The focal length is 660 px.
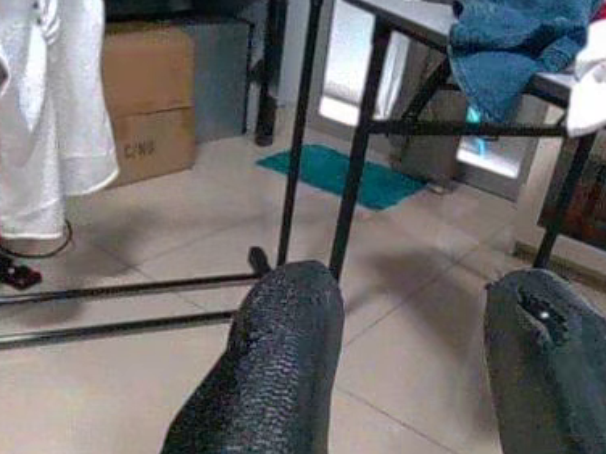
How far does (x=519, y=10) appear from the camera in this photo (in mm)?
928

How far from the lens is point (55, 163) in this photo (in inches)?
46.14

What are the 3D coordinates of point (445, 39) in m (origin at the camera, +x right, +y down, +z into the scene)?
(0.194, -0.253, 0.888)

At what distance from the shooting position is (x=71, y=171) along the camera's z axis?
1247mm

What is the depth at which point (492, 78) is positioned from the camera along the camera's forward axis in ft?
2.511

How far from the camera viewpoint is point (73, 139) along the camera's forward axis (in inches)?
47.89

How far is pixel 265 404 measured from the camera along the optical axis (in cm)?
6.5

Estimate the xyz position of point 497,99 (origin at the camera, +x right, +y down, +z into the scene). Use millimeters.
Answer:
(225, -148, 752)

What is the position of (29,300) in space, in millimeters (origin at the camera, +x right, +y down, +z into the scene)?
(-546, 149, 1368)

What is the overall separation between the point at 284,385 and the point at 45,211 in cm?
118.8

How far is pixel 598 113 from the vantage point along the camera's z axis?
2.074 ft

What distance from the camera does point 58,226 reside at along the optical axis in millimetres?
1203

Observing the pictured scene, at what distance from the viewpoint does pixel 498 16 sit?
87.5cm

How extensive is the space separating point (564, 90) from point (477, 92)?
0.100 metres
